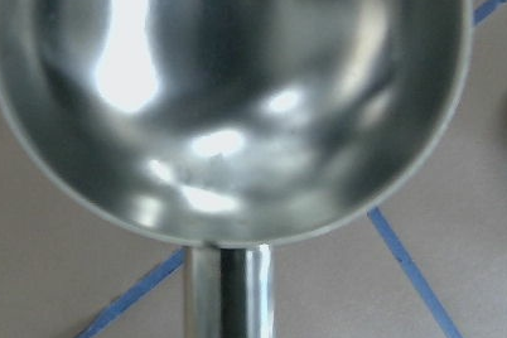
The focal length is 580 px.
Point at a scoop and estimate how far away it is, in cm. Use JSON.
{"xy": [280, 119], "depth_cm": 16.3}
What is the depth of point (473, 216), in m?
0.448
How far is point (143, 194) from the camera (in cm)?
15.2
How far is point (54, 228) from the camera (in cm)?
36.6
